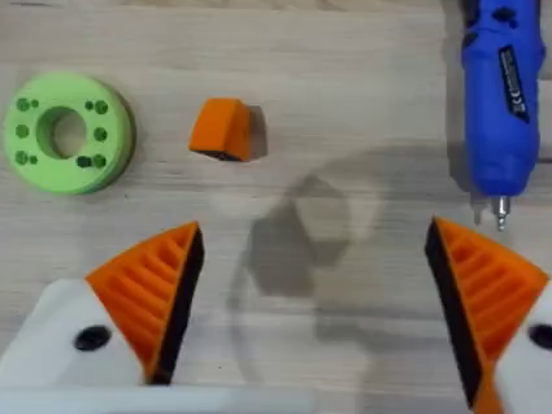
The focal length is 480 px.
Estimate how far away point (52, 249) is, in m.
0.36
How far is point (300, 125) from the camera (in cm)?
35.3
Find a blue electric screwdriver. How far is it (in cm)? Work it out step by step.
Location: (504, 49)
Edges: (466, 108), (537, 105)
Size in pixels = sqrt((537 - 466)^2 + (108 - 105)^2) = 71 px
Actual size: about 4.4 cm
Distance = focal length * actual size / size in pixels = 480 * 4.4 / 71 = 29.7 cm
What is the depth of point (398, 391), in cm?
35.7
